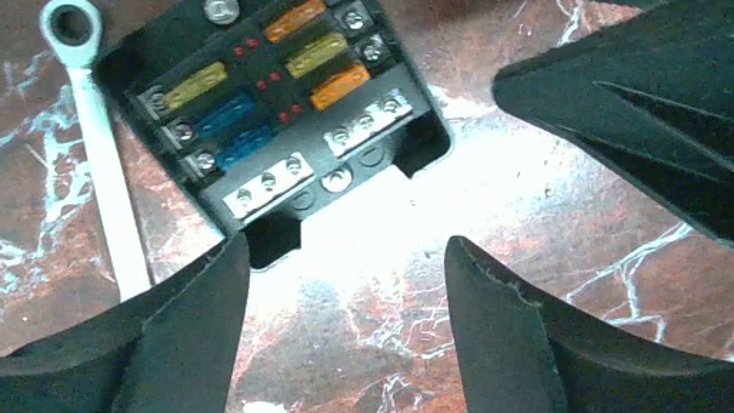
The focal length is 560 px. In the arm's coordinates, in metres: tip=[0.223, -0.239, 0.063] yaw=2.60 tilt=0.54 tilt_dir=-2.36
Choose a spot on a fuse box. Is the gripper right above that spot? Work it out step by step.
Fuse box: at (269, 107)
Spot straight below the gripper: (311, 180)
Gap right in the image: about -0.013 m
Gap up in the image: about 0.026 m
Image right, in the arm's axes = (cos(yaw), sin(yaw)) = (cos(2.60), sin(2.60)) = (-0.857, 0.516)
Image up, in the arm's axes = (-sin(yaw), cos(yaw)) = (-0.516, -0.857)
Move = gap right * image right + gap up * image up = -0.013 * (-0.857, 0.516) + 0.026 * (-0.516, -0.857) = (-0.002, -0.029) m
Goal = tip + move = (0.223, -0.239) + (-0.002, -0.029) = (0.221, -0.268) m
Length of the move = sqrt((-0.002)^2 + (-0.029)^2) = 0.029 m
Lined up (within 0.02 m)? 0.029 >= 0.02, so no
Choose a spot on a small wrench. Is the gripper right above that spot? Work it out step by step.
Small wrench: at (96, 150)
Spot straight below the gripper: (311, 180)
Gap right in the image: about -0.075 m
Gap up in the image: about 0.007 m
Image right, in the arm's axes = (cos(yaw), sin(yaw)) = (cos(2.60), sin(2.60)) = (-0.857, 0.516)
Image up, in the arm's axes = (-sin(yaw), cos(yaw)) = (-0.516, -0.857)
Move = gap right * image right + gap up * image up = -0.075 * (-0.857, 0.516) + 0.007 * (-0.516, -0.857) = (0.061, -0.045) m
Goal = tip + move = (0.223, -0.239) + (0.061, -0.045) = (0.284, -0.284) m
Length of the move = sqrt(0.061^2 + (-0.045)^2) = 0.076 m
Lined up (within 0.02 m)? 0.076 >= 0.02, so no
